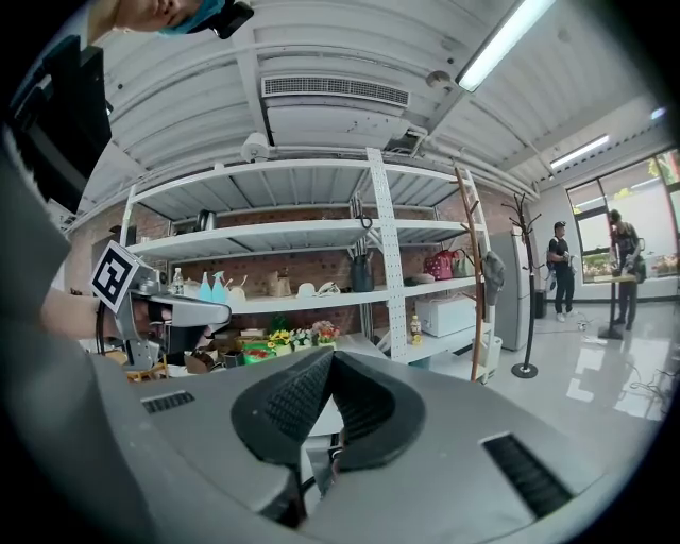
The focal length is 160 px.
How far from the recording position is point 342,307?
4.914ft

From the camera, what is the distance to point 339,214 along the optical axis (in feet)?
5.028

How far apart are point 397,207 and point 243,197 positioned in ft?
4.888

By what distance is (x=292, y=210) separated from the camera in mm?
1470

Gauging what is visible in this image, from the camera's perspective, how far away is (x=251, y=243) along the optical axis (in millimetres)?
1113

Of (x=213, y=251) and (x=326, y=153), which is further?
(x=326, y=153)

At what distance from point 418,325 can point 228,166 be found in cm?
241.1

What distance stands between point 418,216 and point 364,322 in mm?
1310

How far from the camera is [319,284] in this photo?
1.483 meters

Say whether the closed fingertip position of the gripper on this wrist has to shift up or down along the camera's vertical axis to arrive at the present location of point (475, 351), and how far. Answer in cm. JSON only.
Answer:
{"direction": "down", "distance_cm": 41.6}

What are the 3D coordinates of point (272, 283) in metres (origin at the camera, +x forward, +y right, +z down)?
(1.104, -0.451, 0.083)

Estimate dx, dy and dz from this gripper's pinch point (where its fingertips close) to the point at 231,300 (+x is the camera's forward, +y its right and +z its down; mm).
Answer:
(688, -572, 105)

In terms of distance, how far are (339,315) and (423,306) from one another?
0.745 meters

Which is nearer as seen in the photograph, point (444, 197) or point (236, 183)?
point (236, 183)

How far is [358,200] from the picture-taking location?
4.868 ft

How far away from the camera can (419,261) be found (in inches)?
64.47

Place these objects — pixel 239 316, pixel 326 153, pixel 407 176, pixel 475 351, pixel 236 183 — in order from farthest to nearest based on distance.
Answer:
pixel 326 153 > pixel 239 316 > pixel 407 176 > pixel 236 183 > pixel 475 351

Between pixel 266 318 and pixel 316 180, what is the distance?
4.097 feet

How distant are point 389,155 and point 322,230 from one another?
146.5 centimetres

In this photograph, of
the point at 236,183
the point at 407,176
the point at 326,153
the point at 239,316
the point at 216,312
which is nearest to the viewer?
the point at 216,312

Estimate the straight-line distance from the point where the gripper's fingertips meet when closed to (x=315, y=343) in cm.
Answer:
118.3

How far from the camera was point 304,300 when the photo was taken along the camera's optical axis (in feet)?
2.664

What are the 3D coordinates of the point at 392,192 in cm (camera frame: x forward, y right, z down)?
(132.8, 51.5, -71.4)

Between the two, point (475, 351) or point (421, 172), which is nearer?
point (475, 351)

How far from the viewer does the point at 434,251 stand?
1.669 m

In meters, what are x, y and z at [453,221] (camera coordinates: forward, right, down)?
(1.778, 1.531, -0.653)

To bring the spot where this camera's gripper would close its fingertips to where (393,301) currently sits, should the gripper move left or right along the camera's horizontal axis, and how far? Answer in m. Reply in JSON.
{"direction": "right", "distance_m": 0.337}
